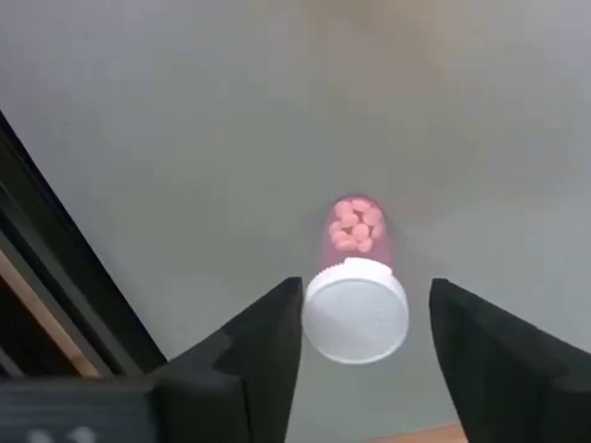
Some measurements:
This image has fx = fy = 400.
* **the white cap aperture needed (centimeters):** 2.3
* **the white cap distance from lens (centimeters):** 8.6
